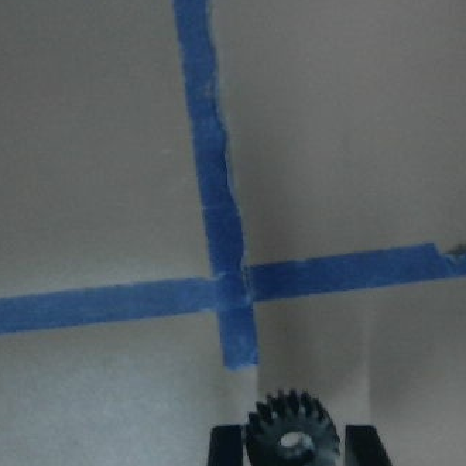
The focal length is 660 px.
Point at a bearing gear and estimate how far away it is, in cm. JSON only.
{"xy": [290, 434], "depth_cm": 17.5}
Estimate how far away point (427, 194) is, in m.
0.171
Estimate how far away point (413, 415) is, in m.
0.178
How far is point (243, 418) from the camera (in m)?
0.181
